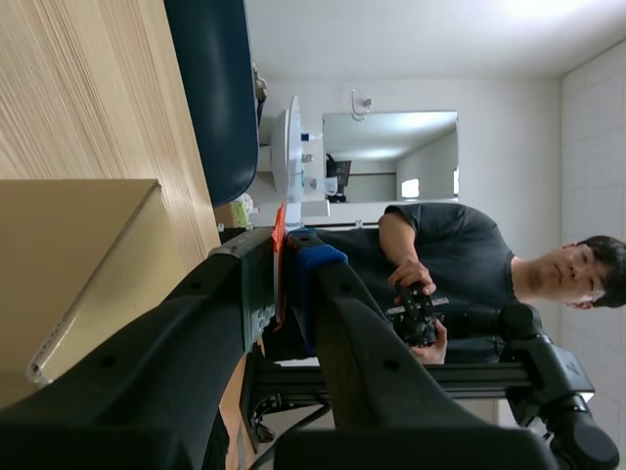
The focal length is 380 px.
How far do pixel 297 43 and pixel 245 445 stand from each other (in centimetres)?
196.8

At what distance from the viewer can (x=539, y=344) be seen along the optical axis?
88.8 cm

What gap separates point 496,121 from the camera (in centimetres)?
258.7

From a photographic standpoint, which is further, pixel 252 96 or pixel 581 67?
pixel 581 67

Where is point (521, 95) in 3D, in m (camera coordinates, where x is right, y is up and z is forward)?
(1.377, 0.929, 2.563)

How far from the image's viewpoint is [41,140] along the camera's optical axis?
0.241m

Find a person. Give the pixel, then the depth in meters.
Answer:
[459, 263], 1.070 meters

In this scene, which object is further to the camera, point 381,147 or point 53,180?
point 381,147

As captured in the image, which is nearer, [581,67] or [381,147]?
[581,67]

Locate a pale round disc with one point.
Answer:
[291, 157]

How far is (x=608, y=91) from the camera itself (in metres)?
2.140

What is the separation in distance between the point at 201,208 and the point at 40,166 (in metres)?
0.316

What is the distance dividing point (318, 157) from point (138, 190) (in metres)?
2.519

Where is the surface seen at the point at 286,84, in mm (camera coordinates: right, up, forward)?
(-224, 1016, 2622)

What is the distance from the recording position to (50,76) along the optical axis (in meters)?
0.251

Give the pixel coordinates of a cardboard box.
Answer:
[77, 255]

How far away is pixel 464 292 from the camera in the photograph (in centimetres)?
106.4

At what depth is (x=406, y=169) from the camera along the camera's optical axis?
311.4cm

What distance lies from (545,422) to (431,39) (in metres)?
1.906

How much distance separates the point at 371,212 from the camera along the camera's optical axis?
2.677 meters
